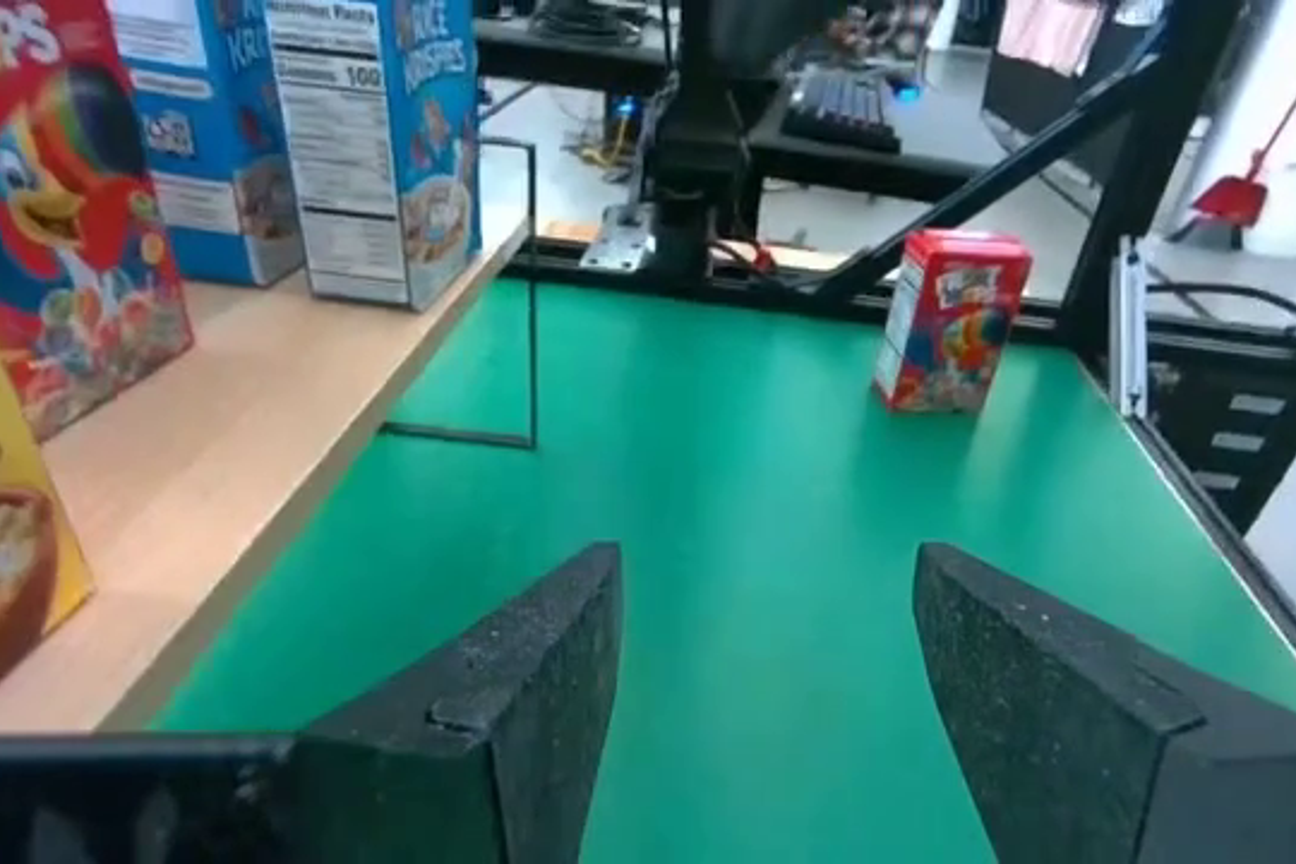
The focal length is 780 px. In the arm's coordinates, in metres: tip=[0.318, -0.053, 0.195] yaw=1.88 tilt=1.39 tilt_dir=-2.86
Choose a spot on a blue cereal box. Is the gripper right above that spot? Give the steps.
Blue cereal box: at (370, 58)
Going straight down, the gripper lands: below the picture
Gap right in the picture ≈ -0.118 m
Gap up in the picture ≈ 0.179 m
Picture right, in the arm's axes = (cos(yaw), sin(yaw)) = (cos(1.88), sin(1.88)) = (-0.304, 0.953)
Picture up, in the arm's axes = (-sin(yaw), cos(yaw)) = (-0.953, -0.304)
Move = gap right · picture right + gap up · picture up = -0.118 · (-0.304, 0.953) + 0.179 · (-0.953, -0.304) = (-0.135, -0.167) m
New position = tip + move = (0.318, -0.053) + (-0.135, -0.167) = (0.183, -0.220) m
Length of the move = √((-0.135)² + (-0.167)²) = 0.215 m
Lined up (within 0.02 m)? 0.215 ≥ 0.02, so no
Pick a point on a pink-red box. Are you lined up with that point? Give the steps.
Pink-red box: at (963, 277)
Going straight down, the gripper lands: below the picture
Gap right in the picture ≈ 0.172 m
Gap up in the picture ≈ 0.406 m
Picture right, in the arm's axes = (cos(yaw), sin(yaw)) = (cos(1.88), sin(1.88)) = (-0.304, 0.953)
Picture up, in the arm's axes = (-sin(yaw), cos(yaw)) = (-0.953, -0.304)
Move = gap right · picture right + gap up · picture up = 0.172 · (-0.304, 0.953) + 0.406 · (-0.953, -0.304) = (-0.439, 0.040) m
New position = tip + move = (0.318, -0.053) + (-0.439, 0.040) = (-0.121, -0.013) m
Length of the move = √((-0.439)² + 0.040²) = 0.441 m
Lined up (within 0.02 m)? 0.441 ≥ 0.02, so no
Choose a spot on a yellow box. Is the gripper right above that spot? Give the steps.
Yellow box: at (8, 577)
Going straight down, the gripper lands: below the picture
Gap right in the picture ≈ -0.132 m
Gap up in the picture ≈ 0.022 m
Picture right, in the arm's axes = (cos(yaw), sin(yaw)) = (cos(1.88), sin(1.88)) = (-0.304, 0.953)
Picture up, in the arm's axes = (-sin(yaw), cos(yaw)) = (-0.953, -0.304)
Move = gap right · picture right + gap up · picture up = -0.132 · (-0.304, 0.953) + 0.022 · (-0.953, -0.304) = (0.019, -0.132) m
New position = tip + move = (0.318, -0.053) + (0.019, -0.132) = (0.337, -0.185) m
Length of the move = √(0.019² + (-0.132)²) = 0.133 m
Lined up (within 0.02 m)? 0.133 ≥ 0.02, so no
